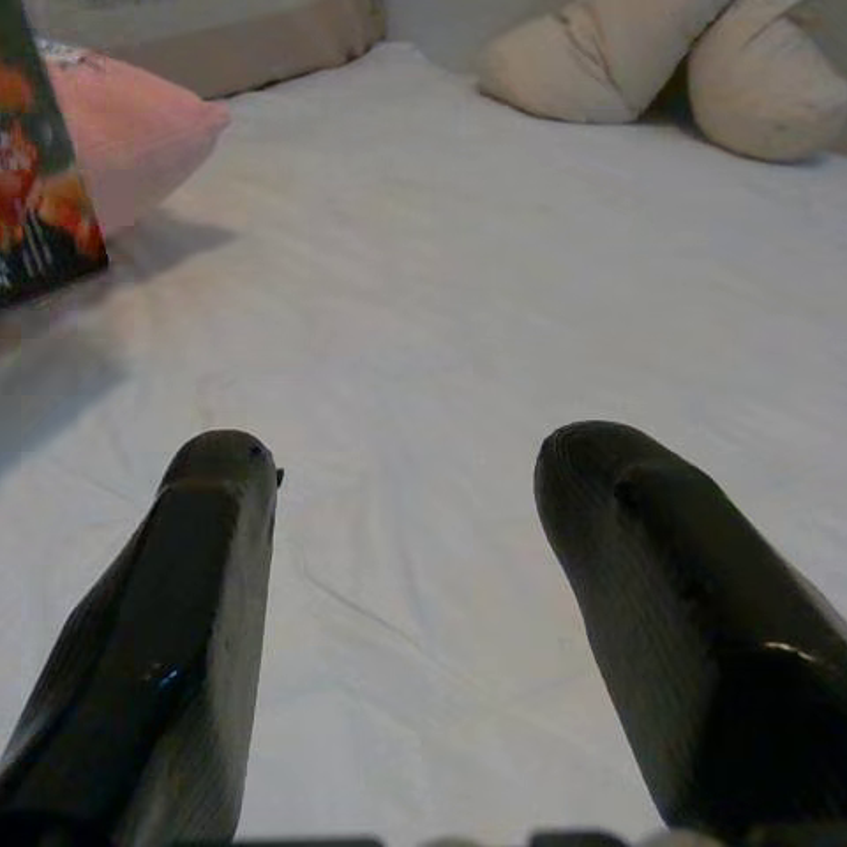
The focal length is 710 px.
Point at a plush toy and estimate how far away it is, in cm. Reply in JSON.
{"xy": [593, 62], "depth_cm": 89.0}
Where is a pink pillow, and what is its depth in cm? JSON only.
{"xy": [142, 133], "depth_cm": 42.5}
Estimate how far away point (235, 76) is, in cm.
83.6
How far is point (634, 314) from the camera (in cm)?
52.2
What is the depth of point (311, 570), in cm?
29.7
